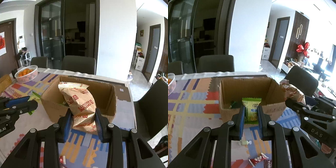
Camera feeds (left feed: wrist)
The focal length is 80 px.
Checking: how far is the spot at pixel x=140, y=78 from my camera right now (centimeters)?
227.7

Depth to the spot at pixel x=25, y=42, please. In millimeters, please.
1599

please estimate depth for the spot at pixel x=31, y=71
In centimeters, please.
61.8

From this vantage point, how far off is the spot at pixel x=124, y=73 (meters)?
1.306

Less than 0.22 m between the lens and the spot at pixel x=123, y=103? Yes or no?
No.

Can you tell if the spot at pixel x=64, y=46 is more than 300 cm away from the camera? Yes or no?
No.

